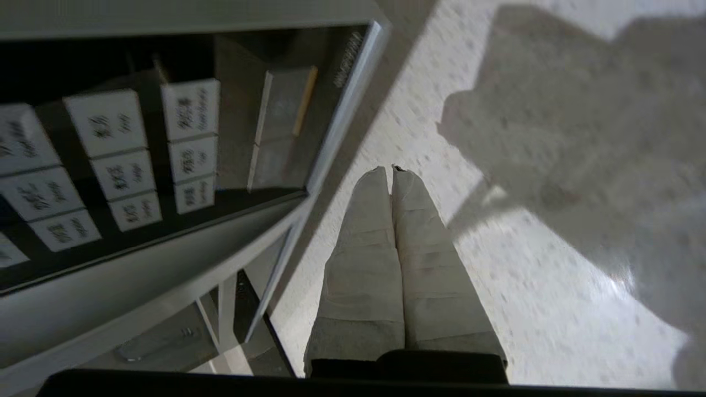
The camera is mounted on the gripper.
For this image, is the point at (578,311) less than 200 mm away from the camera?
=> Yes
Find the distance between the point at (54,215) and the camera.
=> About 10 cm.
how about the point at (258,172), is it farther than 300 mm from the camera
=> No
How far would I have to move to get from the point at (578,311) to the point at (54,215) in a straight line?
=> 18 cm or so.
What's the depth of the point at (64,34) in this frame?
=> 7 cm from the camera.
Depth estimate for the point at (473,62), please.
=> 14 cm, roughly.
